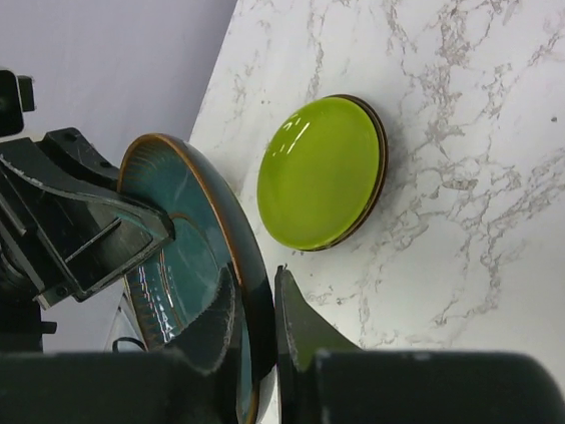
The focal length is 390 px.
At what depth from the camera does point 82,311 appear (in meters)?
0.71

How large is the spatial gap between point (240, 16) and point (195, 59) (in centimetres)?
11.4

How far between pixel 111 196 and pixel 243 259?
0.370ft

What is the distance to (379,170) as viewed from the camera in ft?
1.09

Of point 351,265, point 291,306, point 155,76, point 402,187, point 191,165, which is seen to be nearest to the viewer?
point 291,306

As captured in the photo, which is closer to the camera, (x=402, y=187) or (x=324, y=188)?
(x=402, y=187)

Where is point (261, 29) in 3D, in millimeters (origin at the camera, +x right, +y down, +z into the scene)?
(-29, -260, 562)

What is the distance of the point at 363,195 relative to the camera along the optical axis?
13.46 inches

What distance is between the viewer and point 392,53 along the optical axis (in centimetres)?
38.1

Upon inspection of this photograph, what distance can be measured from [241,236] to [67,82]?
1.909 feet

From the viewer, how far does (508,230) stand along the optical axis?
0.897 feet

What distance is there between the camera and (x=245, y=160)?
52.7 cm

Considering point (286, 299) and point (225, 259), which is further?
point (225, 259)

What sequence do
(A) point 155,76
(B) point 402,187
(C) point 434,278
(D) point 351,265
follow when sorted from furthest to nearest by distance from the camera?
(A) point 155,76
(D) point 351,265
(B) point 402,187
(C) point 434,278

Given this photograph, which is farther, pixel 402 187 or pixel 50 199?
pixel 402 187

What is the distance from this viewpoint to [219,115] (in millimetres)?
602

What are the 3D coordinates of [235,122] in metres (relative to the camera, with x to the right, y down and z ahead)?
(-0.067, -0.128, 0.565)

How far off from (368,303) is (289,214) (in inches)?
4.85

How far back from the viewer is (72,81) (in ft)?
1.90

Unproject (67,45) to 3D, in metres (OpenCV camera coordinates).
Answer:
(-0.313, -0.243, 0.562)

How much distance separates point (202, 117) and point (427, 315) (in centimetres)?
48.0

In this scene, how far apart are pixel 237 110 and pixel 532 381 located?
0.56 m

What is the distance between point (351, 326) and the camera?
35.1cm
